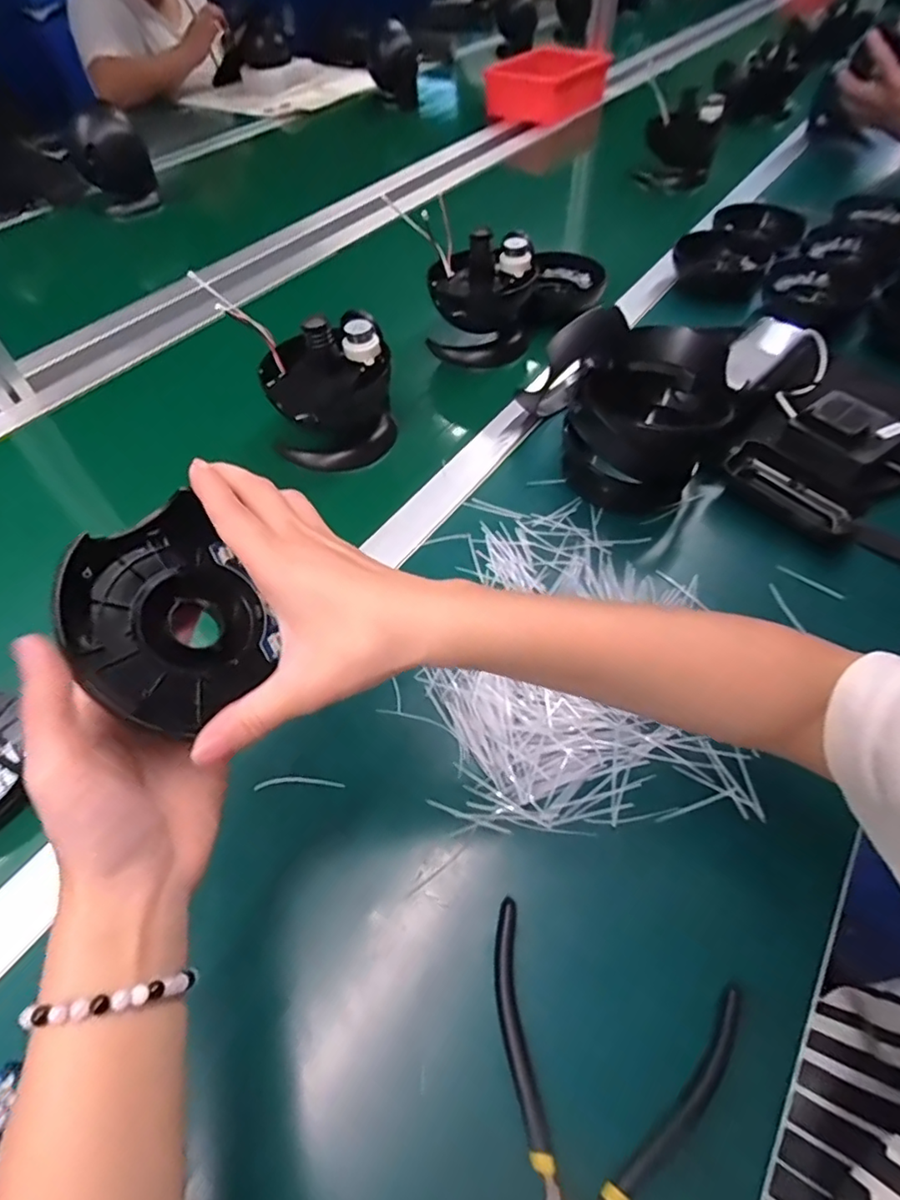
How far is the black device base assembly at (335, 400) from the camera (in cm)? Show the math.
Opposite edges: (349, 310), (348, 471)
Physical size ≈ 15.0 cm
Apparent size = √((349 − 348)² + (471 − 310)²) = 161 px
Focal length ≈ 580 px
Distance = focal length × physical size / apparent size = 580 × 15.0 / 161 = 54.0 cm
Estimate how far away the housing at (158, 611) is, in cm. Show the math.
Opposite edges: (84, 533), (208, 722)
Physical size ≈ 10.5 cm
Apparent size = √((208 − 84)² + (722 − 533)²) = 226 px
Distance = focal length × physical size / apparent size = 580 × 10.5 / 226 = 26.9 cm
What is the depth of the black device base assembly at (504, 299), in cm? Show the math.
Opposite edges: (427, 288), (604, 288)
Physical size ≈ 20.4 cm
Apparent size = 604 − 427 = 177 px
Distance = focal length × physical size / apparent size = 580 × 20.4 / 177 = 66.8 cm
